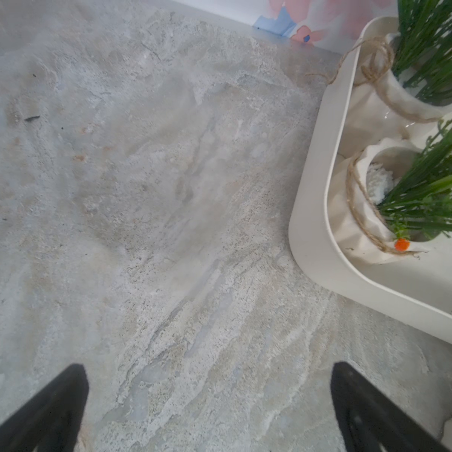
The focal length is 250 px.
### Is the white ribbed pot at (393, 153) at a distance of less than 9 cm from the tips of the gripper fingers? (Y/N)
N.

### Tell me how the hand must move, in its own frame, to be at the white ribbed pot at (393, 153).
Right by 14.3 cm, up by 4.9 cm, forward by 13.7 cm.

